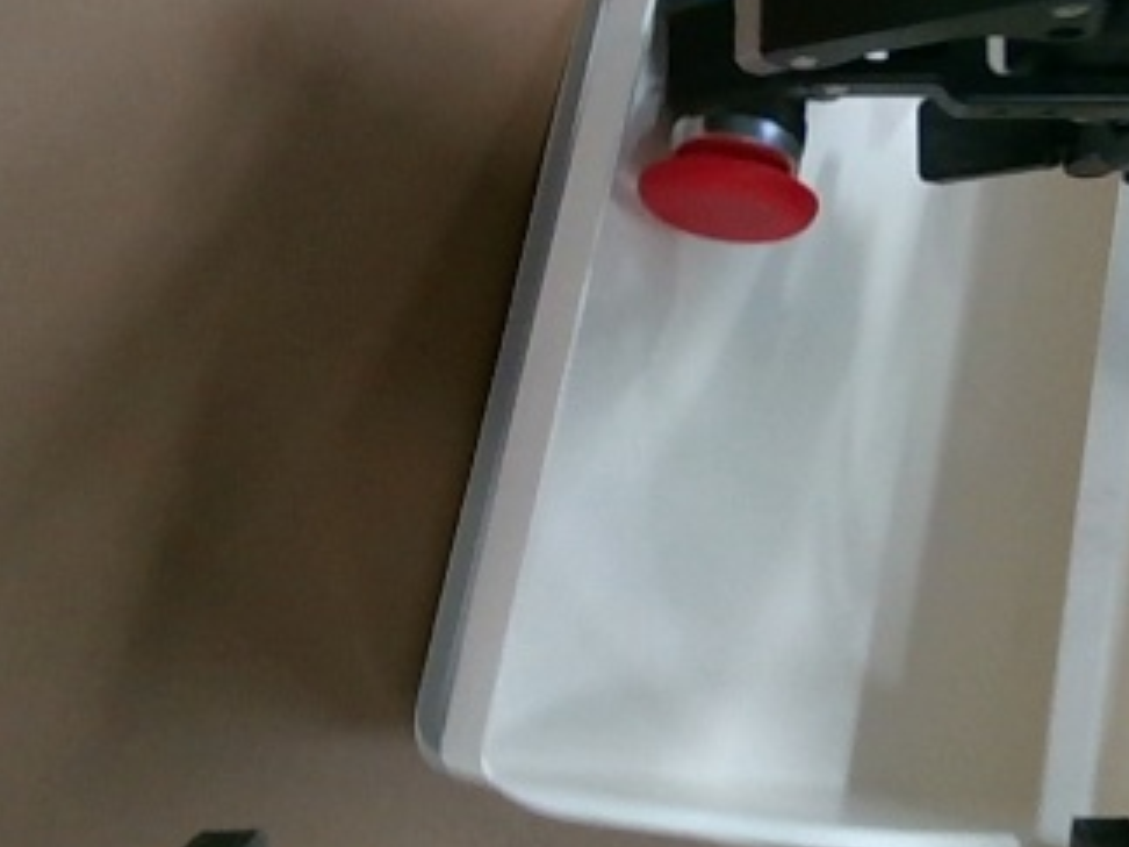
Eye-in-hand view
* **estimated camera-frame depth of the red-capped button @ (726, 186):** 29.5 cm
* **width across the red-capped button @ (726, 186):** 3.8 cm
